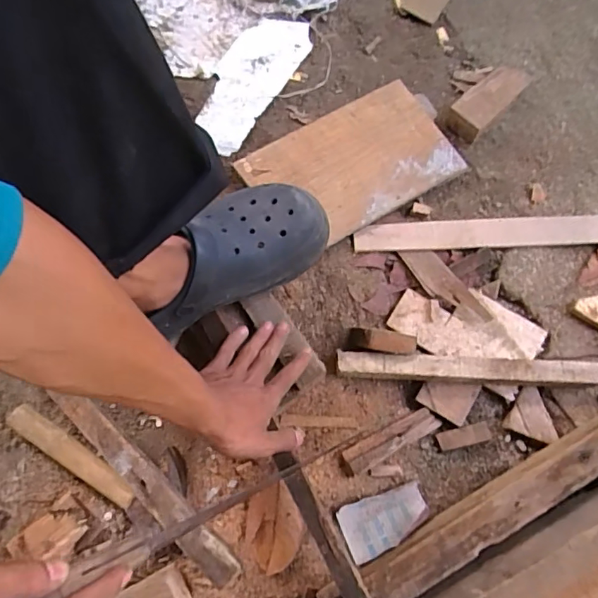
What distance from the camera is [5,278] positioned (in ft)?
0.747

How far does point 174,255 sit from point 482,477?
1.438 feet

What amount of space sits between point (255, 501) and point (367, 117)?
527 mm

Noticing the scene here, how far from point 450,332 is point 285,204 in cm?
27.1

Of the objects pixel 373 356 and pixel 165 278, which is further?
pixel 373 356

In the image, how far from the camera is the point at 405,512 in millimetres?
586

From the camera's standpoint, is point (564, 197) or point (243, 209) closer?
point (243, 209)

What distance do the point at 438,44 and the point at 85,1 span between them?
26.00 inches

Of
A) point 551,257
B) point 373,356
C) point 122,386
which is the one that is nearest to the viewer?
point 122,386

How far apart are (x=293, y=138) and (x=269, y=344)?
32.0 cm

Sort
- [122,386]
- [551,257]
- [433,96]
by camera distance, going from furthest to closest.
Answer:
1. [433,96]
2. [551,257]
3. [122,386]

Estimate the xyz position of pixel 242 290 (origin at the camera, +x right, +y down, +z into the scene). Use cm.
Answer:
(-5.9, -0.8, 53.7)

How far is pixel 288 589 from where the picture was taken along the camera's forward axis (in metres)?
0.556

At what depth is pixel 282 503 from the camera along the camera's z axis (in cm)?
57.2

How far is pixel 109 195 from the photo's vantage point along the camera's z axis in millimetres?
362

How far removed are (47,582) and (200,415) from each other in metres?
0.147

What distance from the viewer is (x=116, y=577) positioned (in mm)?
324

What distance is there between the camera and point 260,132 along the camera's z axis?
74.0 centimetres

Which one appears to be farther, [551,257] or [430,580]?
[551,257]

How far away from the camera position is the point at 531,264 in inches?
26.39

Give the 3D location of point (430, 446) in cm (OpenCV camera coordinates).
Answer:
(15.7, 17.6, 61.8)

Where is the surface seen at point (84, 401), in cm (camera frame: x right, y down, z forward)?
(-24.2, 11.6, 58.5)

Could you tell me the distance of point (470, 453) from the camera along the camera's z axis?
623mm
